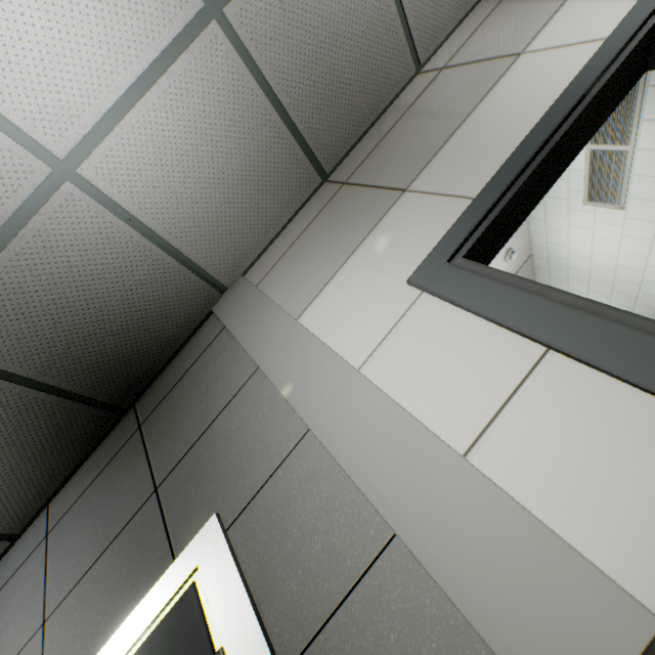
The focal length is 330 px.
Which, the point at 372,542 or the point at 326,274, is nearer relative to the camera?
the point at 372,542

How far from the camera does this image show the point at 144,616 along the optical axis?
1.27 metres

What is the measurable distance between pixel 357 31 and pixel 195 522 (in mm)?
2706

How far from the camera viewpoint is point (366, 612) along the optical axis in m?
0.93

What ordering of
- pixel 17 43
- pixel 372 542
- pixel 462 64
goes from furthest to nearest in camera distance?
pixel 462 64
pixel 17 43
pixel 372 542

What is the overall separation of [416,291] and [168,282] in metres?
1.40

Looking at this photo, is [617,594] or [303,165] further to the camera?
[303,165]

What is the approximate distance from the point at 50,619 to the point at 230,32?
2.96 metres

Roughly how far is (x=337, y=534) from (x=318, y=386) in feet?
1.73

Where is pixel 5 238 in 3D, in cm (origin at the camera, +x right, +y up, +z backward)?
(-142, 39, -144)

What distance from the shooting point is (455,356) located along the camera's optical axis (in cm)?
115

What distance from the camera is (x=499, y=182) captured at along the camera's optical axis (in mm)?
1390

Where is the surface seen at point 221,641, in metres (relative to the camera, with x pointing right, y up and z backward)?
(-0.35, -1.05, -1.09)

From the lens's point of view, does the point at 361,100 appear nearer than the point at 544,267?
Yes

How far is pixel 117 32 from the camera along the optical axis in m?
1.36

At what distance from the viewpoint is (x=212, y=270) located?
2.02 metres

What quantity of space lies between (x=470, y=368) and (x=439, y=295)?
1.05 feet

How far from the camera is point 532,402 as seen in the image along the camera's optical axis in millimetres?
958

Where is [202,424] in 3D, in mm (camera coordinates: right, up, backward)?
(-645, -497, -1684)

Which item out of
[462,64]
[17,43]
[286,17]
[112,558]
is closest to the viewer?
[17,43]

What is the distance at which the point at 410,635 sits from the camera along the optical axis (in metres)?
0.85

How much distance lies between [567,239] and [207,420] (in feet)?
14.1

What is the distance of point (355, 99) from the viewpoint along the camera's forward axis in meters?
2.07
